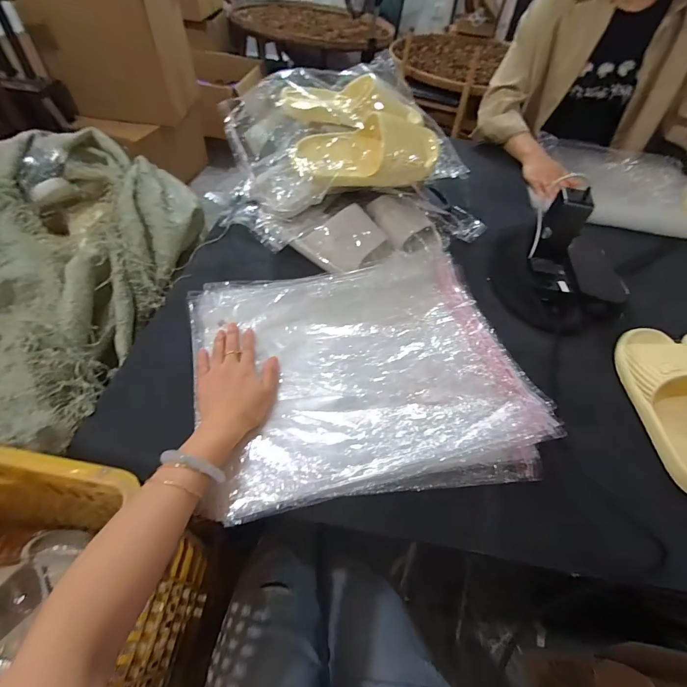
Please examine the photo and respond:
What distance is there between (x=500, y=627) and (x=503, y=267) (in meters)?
0.988

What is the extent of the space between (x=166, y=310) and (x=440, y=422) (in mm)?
428

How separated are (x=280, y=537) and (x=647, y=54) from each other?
147.8 centimetres

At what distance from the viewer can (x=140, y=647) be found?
41.7 centimetres

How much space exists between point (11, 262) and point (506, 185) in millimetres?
1014

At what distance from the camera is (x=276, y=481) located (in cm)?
37.4

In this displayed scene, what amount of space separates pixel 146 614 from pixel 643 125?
158.9 cm

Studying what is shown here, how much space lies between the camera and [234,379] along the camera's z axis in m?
0.434

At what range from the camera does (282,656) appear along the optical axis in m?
0.507

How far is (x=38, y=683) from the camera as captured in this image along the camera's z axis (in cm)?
20.6

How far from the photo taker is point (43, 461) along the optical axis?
0.370 m

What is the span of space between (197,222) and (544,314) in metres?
0.626

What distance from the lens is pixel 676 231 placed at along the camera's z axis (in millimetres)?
853

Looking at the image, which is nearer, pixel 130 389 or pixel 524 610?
pixel 130 389

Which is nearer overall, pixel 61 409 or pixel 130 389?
pixel 61 409

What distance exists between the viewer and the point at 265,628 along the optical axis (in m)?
0.528

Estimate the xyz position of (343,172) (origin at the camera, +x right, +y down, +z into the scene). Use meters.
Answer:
(0.000, -0.271, 0.572)

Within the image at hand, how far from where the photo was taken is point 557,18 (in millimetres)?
943

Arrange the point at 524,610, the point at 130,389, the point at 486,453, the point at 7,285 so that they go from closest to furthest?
the point at 486,453
the point at 130,389
the point at 7,285
the point at 524,610

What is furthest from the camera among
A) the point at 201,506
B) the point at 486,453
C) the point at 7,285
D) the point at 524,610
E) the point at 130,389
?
the point at 524,610

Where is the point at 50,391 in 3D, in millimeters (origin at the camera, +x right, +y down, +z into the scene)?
(-350, 58, 430)

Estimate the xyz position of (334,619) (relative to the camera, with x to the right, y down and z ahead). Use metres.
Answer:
(-0.015, 0.450, 0.587)

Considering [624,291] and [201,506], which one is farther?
[624,291]
